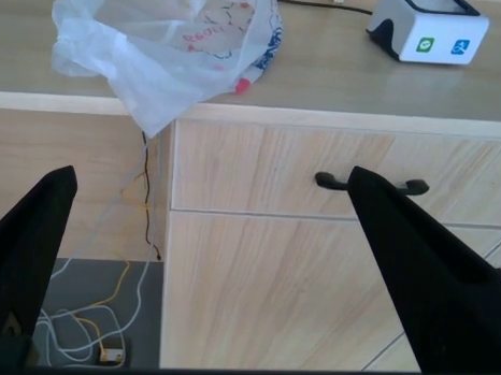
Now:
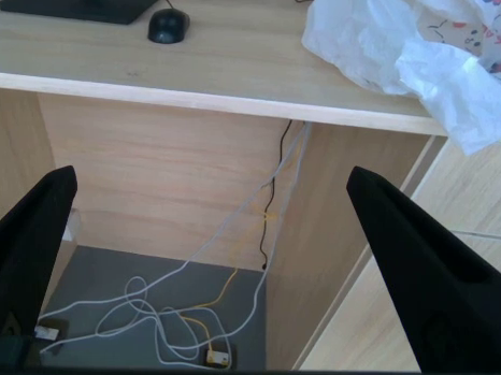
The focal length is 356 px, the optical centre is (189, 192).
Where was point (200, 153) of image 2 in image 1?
[68, 147]
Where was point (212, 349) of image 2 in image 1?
[104, 347]
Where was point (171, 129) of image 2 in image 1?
[31, 124]
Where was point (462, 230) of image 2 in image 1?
[235, 211]
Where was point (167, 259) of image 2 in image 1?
[64, 259]
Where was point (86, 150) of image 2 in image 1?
out of view
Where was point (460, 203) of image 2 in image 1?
[217, 184]
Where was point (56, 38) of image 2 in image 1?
out of view
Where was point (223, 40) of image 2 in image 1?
out of view
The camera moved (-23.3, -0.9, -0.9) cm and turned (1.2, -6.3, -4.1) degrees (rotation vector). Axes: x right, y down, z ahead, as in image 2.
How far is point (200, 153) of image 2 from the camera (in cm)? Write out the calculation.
Same point in image 1: (68, 147)
Lens distortion: small
Corrected for the turn = (68, 147) rotated by (-1.2, 6.3, 4.1) degrees = (114, 149)
Disparity in x = 114 − 200 = -86 px
Pixels from centre = 114 − 189 = -75 px
Depth = (focal length × move right − pixels from centre × move ahead) ÷ disparity = (356 × (-23.3) − (-75) × (-0.9)) ÷ (-86) = (-8294.8 − 67.5) ÷ (-86) = -8362.3 ÷ (-86) = 97.2 cm
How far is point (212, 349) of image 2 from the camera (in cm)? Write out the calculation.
Same point in image 1: (104, 347)
Lens distortion: small
Corrected for the turn = (104, 347) rotated by (-1.2, 6.3, 4.1) degrees = (133, 347)
Disparity in x = 133 − 212 = -79 px
Pixels from centre = 133 − 189 = -56 px
Depth = (focal length × move right − pixels from centre × move ahead) ÷ disparity = (356 × (-23.3) − (-56) × (-0.9)) ÷ (-79) = (-8294.8 − 50.4) ÷ (-79) = -8345.2 ÷ (-79) = 105.6 cm
